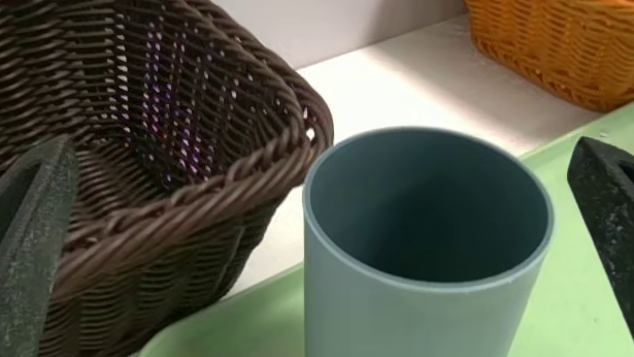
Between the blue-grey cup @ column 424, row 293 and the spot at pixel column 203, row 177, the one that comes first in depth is the blue-grey cup @ column 424, row 293.
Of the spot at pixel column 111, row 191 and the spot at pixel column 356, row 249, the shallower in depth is the spot at pixel column 356, row 249.
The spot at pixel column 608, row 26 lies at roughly 14.4 in from the camera.
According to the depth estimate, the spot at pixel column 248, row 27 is 16.4 in from the camera.
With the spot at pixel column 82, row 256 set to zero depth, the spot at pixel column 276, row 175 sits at 1.3 in.
